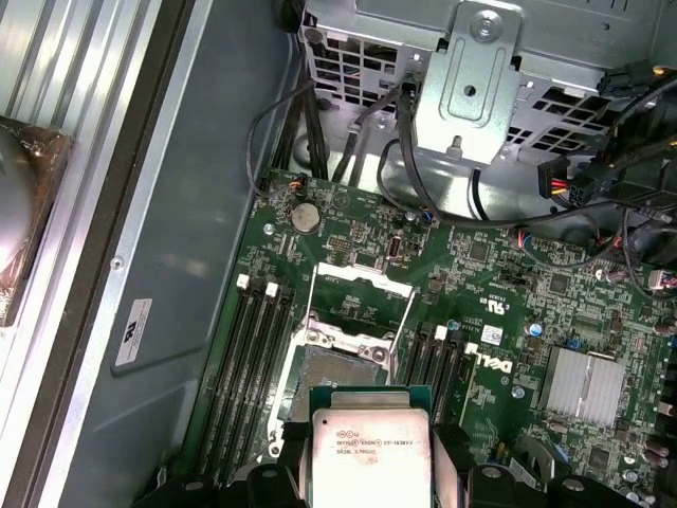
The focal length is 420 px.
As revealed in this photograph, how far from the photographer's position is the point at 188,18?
0.157 m

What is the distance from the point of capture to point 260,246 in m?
0.299

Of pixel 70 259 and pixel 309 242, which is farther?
pixel 70 259

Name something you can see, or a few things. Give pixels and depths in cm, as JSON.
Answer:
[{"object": "cpu cover", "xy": [365, 279], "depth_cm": 29.5}]

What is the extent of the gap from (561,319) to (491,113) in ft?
0.503

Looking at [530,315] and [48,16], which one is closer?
[530,315]

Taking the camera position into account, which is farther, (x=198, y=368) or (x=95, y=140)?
(x=95, y=140)

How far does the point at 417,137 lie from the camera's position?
0.707 feet

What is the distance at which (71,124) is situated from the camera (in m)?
0.339

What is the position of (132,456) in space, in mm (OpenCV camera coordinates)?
(-112, 107, 226)

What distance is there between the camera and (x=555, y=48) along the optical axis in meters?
0.217

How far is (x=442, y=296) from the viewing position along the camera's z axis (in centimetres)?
29.0

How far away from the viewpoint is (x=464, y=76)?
0.217 meters

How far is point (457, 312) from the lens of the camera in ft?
0.945

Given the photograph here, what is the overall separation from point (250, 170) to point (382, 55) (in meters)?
0.105

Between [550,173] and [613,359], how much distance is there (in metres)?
0.133

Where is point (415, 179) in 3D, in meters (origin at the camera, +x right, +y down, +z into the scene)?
(0.044, -0.046, 0.240)

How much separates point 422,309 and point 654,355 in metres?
0.157
